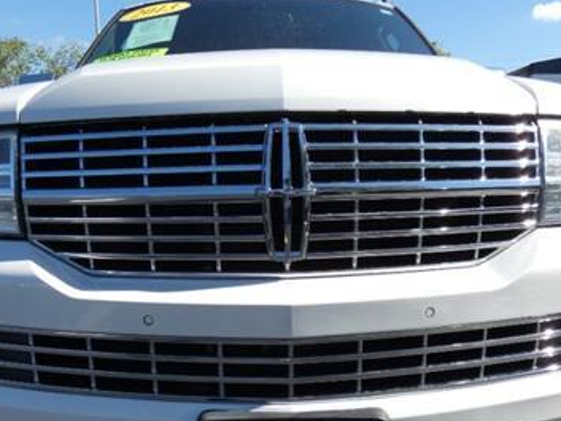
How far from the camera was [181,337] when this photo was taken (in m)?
1.63

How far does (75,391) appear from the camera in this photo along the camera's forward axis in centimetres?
170

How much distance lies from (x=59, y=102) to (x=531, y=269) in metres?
1.35

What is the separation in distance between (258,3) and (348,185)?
7.31ft

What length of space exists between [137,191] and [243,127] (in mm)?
324

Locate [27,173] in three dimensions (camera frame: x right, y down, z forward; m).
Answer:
(-0.70, -0.10, 1.84)

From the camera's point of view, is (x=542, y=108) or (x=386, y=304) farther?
(x=542, y=108)

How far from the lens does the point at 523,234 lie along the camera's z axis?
190 cm

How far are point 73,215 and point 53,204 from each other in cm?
7

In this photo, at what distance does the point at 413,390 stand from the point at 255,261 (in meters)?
0.54

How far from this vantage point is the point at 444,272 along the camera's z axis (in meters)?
1.79

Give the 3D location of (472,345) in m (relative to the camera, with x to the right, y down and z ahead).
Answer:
(0.51, 0.36, 1.76)

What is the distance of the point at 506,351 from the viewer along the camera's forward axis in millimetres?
1806

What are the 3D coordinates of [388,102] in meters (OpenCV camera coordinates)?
(0.28, -0.28, 1.80)

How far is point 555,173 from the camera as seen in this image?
1957 mm

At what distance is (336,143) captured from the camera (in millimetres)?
1774

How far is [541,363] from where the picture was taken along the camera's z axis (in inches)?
73.1

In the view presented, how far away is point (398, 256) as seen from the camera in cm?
180

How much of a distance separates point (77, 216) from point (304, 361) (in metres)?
0.72
